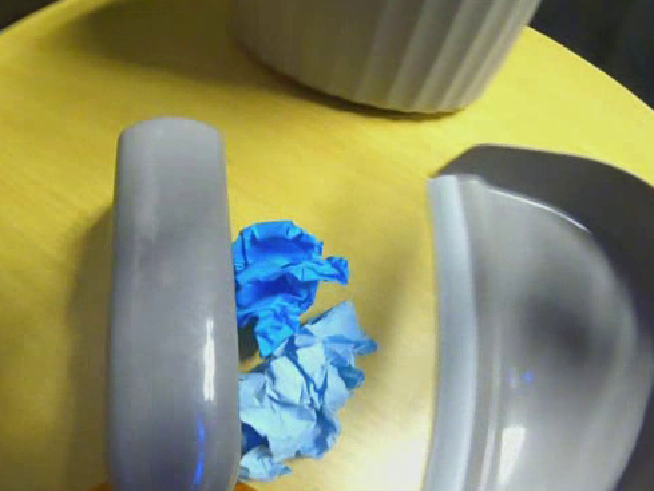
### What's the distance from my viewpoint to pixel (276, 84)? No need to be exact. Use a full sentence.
The scene depth at pixel (276, 84) is 25 cm.

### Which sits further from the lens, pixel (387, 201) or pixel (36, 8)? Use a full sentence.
Comparing pixel (387, 201) and pixel (36, 8), the more distant object is pixel (36, 8).

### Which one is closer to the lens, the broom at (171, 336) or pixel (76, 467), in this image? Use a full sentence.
From the camera's viewpoint, the closer of the broom at (171, 336) and pixel (76, 467) is the broom at (171, 336).

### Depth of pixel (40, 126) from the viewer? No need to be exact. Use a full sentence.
Pixel (40, 126) lies at roughly 20 cm from the camera.

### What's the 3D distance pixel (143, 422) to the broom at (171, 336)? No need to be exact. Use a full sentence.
Between pixel (143, 422) and the broom at (171, 336), the distance is 3 cm.

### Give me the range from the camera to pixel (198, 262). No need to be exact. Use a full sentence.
The depth of pixel (198, 262) is 11 cm.

